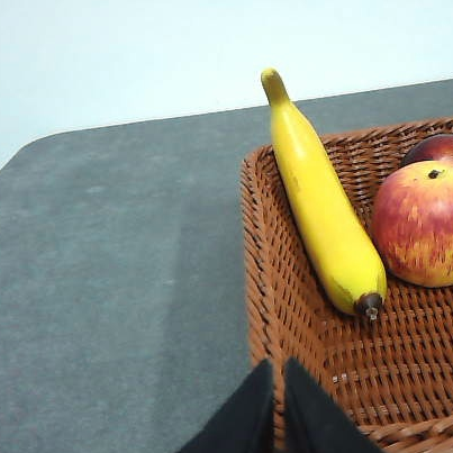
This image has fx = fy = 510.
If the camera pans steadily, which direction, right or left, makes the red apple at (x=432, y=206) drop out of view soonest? left
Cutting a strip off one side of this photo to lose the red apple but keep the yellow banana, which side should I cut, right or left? right
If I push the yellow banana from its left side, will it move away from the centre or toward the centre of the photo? away from the centre
